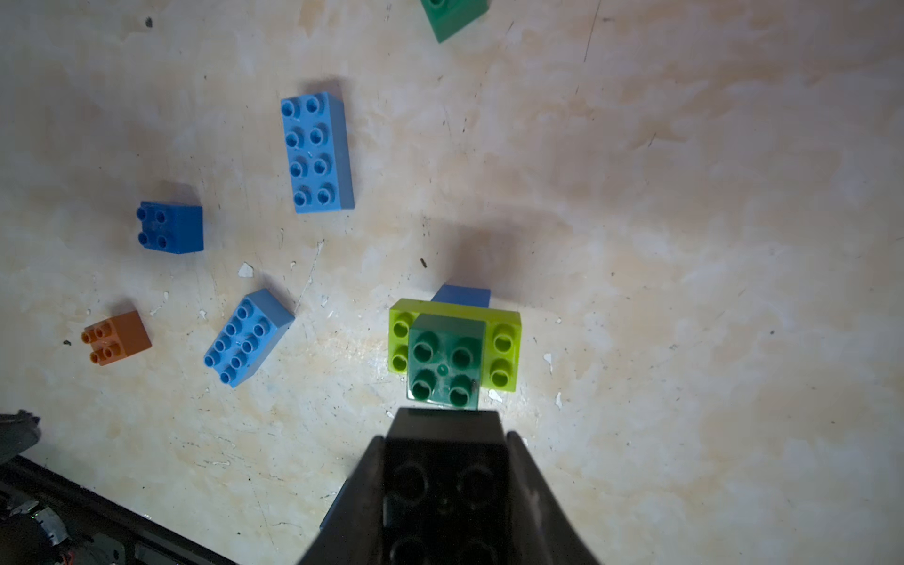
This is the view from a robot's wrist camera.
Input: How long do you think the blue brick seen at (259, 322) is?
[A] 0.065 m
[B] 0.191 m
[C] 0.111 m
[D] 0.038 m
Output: A
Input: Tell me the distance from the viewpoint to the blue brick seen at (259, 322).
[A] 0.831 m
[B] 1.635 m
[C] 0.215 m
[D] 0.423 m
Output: C
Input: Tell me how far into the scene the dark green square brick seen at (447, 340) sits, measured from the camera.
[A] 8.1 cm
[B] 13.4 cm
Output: B
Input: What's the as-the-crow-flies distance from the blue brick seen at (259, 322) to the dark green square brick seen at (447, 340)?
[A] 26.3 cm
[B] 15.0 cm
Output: B
